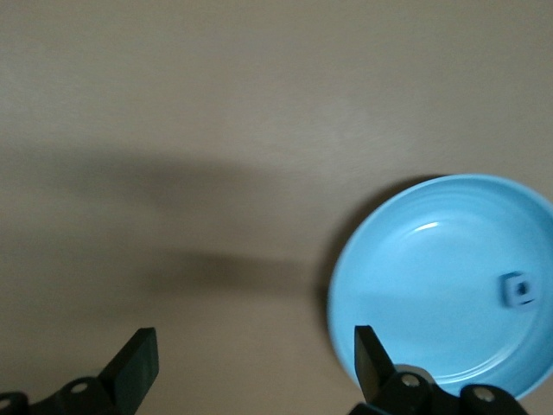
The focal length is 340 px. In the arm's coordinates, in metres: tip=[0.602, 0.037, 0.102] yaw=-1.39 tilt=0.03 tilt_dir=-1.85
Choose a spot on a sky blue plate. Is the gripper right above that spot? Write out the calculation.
Sky blue plate: pixel (446, 270)
Going straight down, the gripper lands at: (260, 266)
Gap right in the image ≈ 0.151 m
Gap up in the image ≈ -0.006 m
Image right, in the arm's axes = (cos(yaw), sin(yaw)) = (cos(-1.39), sin(-1.39)) = (0.180, -0.984)
Image up, in the arm's axes = (-sin(yaw), cos(yaw)) = (0.984, 0.180)
Move = gap right * image right + gap up * image up = 0.151 * (0.180, -0.984) + (-0.006) * (0.984, 0.180) = (0.021, -0.150) m
Target = tip + move = (0.602, 0.037) + (0.021, -0.150) = (0.623, -0.113) m
Length of the move = sqrt(0.021^2 + (-0.150)^2) = 0.151 m
Lined up (within 0.02 m)? 0.151 >= 0.02, so no
